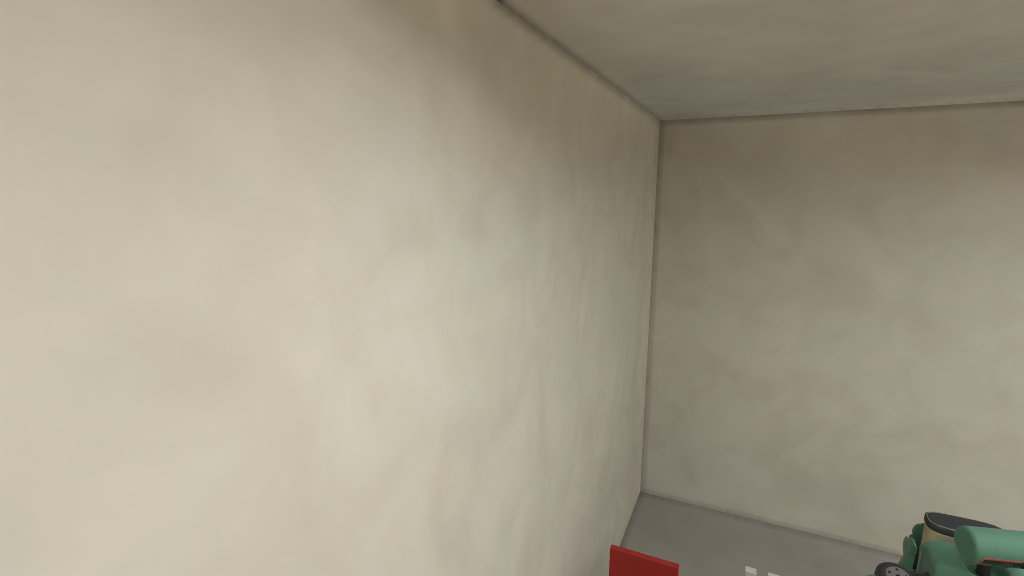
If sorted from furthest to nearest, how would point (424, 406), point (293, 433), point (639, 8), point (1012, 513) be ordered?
point (1012, 513), point (639, 8), point (424, 406), point (293, 433)

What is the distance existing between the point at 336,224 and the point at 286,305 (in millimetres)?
171

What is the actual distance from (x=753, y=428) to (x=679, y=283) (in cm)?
121.6

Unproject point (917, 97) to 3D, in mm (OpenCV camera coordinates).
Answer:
(2222, -1044, 2780)

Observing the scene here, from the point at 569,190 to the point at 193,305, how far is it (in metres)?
1.545

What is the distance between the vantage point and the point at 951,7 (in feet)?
4.609

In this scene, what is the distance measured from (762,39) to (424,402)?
5.268ft

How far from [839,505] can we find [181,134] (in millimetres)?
4453

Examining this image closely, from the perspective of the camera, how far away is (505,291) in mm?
1549

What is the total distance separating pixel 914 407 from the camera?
11.002 ft

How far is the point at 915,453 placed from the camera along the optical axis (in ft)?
11.141

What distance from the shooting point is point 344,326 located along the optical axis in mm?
932

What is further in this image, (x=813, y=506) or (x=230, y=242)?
(x=813, y=506)

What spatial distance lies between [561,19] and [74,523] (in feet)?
5.087

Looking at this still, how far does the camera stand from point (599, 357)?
2664mm

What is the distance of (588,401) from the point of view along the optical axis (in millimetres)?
2535

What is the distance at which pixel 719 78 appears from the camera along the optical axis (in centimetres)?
230.4

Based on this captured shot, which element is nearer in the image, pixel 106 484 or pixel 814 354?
pixel 106 484

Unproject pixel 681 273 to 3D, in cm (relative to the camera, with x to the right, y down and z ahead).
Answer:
(128.1, -11.0, 383.4)

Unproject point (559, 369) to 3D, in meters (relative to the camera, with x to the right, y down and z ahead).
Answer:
(0.195, 0.334, 2.080)

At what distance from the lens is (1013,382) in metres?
3.114

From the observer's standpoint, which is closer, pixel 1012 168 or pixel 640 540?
pixel 1012 168

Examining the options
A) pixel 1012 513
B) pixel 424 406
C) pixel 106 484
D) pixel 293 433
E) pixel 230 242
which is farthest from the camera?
pixel 1012 513
